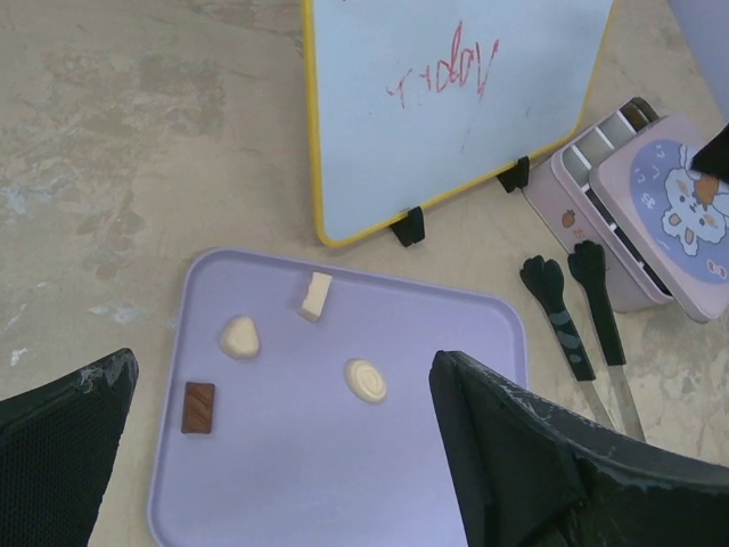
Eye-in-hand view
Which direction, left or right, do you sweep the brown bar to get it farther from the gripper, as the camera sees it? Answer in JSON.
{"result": "left"}
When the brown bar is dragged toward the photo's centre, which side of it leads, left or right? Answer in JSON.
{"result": "right"}
